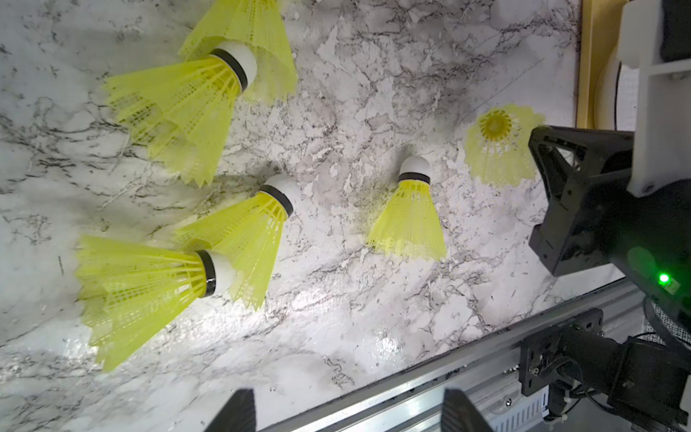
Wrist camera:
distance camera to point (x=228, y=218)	0.206 meters
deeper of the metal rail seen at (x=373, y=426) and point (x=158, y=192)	the metal rail seen at (x=373, y=426)
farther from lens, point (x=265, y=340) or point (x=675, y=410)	point (x=675, y=410)
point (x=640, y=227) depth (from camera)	0.179 meters
